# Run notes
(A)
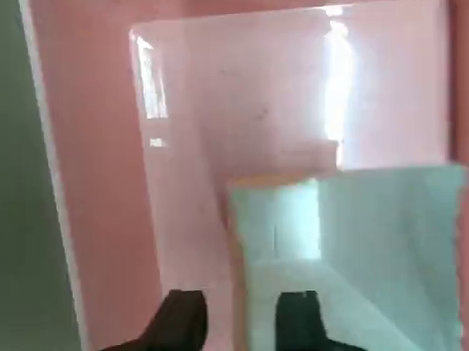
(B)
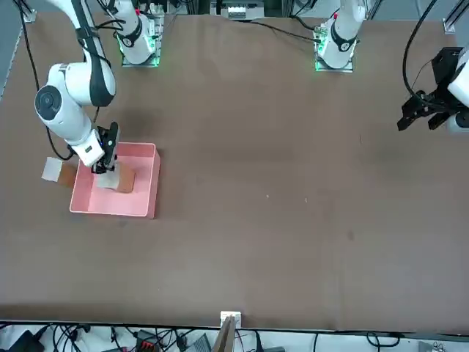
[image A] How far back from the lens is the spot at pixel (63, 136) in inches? I'd say 7.4 in.
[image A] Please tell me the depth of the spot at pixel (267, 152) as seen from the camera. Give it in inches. Somewhere near 10.7 in.
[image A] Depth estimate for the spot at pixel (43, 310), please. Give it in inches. 12.2 in from the camera.
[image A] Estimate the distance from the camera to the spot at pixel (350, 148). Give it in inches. Roughly 10.5 in.
